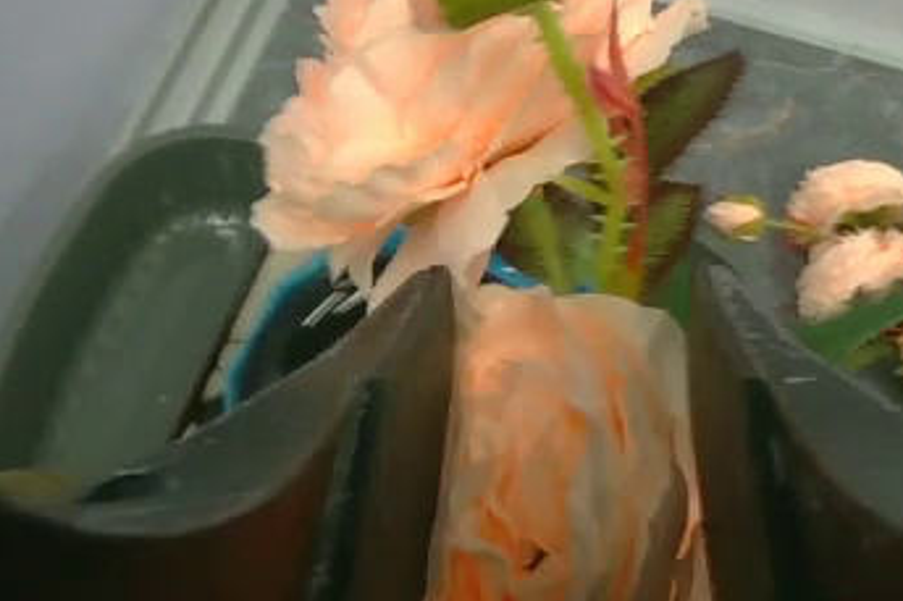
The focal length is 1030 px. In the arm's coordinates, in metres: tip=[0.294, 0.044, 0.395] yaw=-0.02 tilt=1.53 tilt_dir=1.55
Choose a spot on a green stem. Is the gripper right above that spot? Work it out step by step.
Green stem: at (607, 279)
Where the gripper would land: (568, 293)
Error right in the image: about 0.006 m
Error up in the image: about 0.005 m
Image right, in the arm's axes = (cos(yaw), sin(yaw)) = (cos(-0.02), sin(-0.02)) = (1.000, -0.020)
Image up, in the arm's axes = (-sin(yaw), cos(yaw)) = (0.020, 1.000)
Move = error right * image right + error up * image up = 0.006 * (1.000, -0.020) + 0.005 * (0.020, 1.000) = (0.006, 0.005) m
Target = tip + move = (0.294, 0.044) + (0.006, 0.005) = (0.300, 0.049) m
Distance to move = sqrt(0.006^2 + 0.005^2) = 0.008 m
Lined up (within 0.02 m)? 0.008 < 0.02, so yes
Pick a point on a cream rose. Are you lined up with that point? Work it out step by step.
Cream rose: at (864, 263)
Where the gripper would land: (568, 293)
Error right in the image: about 0.214 m
Error up in the image: about 0.223 m
Image right, in the arm's axes = (cos(yaw), sin(yaw)) = (cos(-0.02), sin(-0.02)) = (1.000, -0.020)
Image up, in the arm's axes = (-sin(yaw), cos(yaw)) = (0.020, 1.000)
Move = error right * image right + error up * image up = 0.214 * (1.000, -0.020) + 0.223 * (0.020, 1.000) = (0.218, 0.219) m
Target = tip + move = (0.294, 0.044) + (0.218, 0.219) = (0.512, 0.263) m
Distance to move = sqrt(0.218^2 + 0.219^2) = 0.309 m
Lined up (within 0.02 m)? 0.309 >= 0.02, so no
